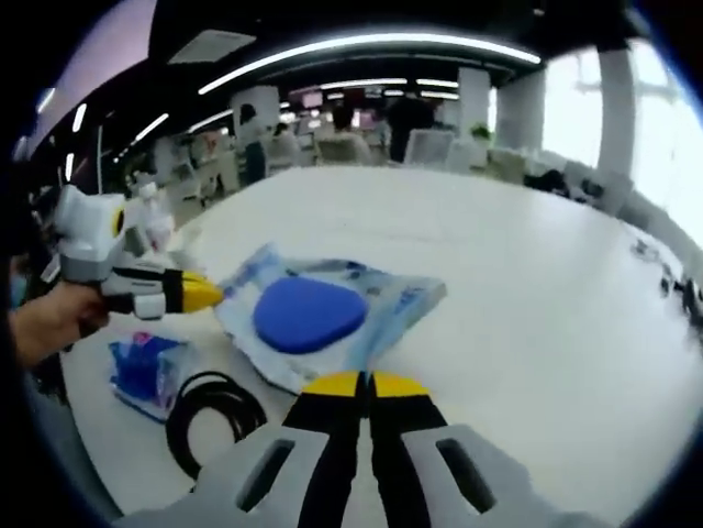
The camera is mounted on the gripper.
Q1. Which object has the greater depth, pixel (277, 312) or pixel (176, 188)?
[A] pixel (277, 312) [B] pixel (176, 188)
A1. [B]

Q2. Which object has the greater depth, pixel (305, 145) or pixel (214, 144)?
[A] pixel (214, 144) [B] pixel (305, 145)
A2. [A]

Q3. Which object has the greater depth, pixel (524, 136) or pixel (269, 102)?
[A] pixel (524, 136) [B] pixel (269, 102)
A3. [B]

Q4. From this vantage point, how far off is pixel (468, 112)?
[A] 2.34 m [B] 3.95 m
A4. [B]

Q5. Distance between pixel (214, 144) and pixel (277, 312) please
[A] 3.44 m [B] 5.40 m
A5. [B]

